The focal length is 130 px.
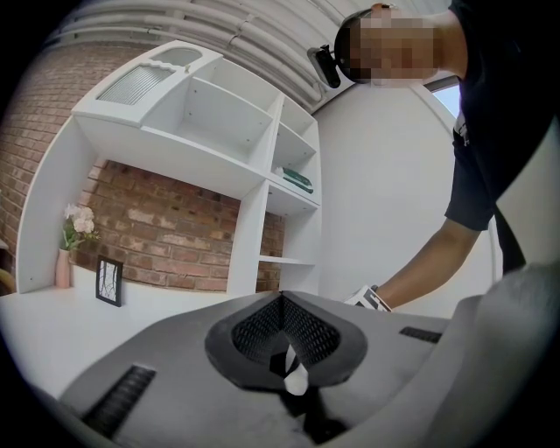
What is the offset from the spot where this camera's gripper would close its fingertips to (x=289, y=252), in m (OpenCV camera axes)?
(0.034, 0.095, 0.563)

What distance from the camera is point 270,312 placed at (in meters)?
0.082

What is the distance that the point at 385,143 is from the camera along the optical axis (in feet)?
2.229

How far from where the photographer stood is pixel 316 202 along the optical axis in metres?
0.574

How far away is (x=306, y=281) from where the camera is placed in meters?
0.537

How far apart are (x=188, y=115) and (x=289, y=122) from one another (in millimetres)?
636

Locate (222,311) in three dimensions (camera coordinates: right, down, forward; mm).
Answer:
(-33, 51, 64)

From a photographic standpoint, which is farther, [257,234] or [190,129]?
[190,129]

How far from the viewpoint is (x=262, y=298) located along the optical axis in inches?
3.51

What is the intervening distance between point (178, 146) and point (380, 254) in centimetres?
96.5

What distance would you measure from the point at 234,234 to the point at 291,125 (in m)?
0.834

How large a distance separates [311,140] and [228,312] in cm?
93.1

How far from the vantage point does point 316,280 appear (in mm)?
504

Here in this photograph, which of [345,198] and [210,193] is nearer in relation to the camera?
[210,193]

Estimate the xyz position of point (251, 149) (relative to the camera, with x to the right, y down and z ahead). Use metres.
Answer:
(-0.157, -0.398, 0.640)

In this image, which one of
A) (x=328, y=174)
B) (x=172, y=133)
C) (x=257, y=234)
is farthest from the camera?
(x=328, y=174)

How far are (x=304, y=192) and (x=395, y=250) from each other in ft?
1.853

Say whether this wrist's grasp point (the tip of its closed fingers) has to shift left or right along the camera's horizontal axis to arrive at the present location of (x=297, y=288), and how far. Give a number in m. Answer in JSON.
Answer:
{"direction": "right", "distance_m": 0.065}

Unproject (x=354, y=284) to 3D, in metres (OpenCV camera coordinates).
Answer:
(0.430, 0.357, 0.672)

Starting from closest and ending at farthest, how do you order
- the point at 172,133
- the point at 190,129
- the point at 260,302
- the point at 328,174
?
the point at 260,302 → the point at 172,133 → the point at 190,129 → the point at 328,174

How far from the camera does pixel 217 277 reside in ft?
1.841

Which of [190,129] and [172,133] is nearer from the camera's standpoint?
[172,133]

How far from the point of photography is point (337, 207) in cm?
89.4

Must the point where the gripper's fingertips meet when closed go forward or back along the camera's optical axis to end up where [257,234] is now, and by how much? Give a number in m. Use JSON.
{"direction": "forward", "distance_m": 0.272}

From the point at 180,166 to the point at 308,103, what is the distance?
1.483 m

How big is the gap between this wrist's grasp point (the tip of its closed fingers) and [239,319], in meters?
0.061

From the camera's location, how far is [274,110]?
1.792 ft
